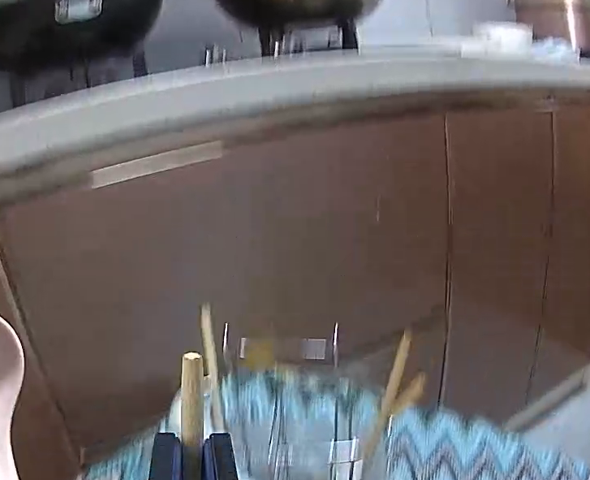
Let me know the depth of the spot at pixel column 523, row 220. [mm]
795 millimeters

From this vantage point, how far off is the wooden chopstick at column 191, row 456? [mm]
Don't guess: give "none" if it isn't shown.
109 millimeters

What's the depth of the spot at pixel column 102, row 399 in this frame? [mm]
507 millimeters

